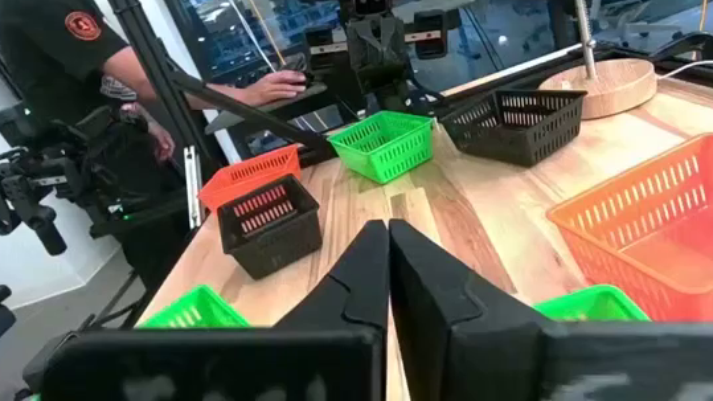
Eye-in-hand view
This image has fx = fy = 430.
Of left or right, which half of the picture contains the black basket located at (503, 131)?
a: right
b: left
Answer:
a
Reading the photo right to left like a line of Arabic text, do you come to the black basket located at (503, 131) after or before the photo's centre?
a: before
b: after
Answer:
a
